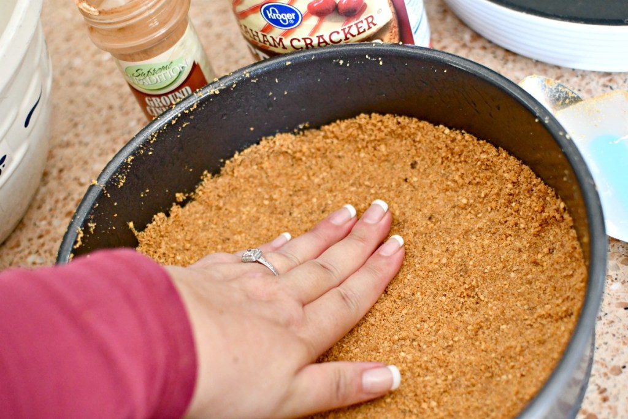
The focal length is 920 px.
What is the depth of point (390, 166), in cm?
55.9
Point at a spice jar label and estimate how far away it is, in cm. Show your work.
Position in the image: (168, 74)
Endpoints: (135, 94), (205, 53)
Size in the image = √((205 - 135)² + (94 - 53)²) = 81 px
Physical size ≈ 4.9 cm
Distance from the camera = focal length · physical size / size in the image = 920 · 4.9 / 81 = 55.7 cm
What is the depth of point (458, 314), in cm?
48.3
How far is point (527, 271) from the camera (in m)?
0.486
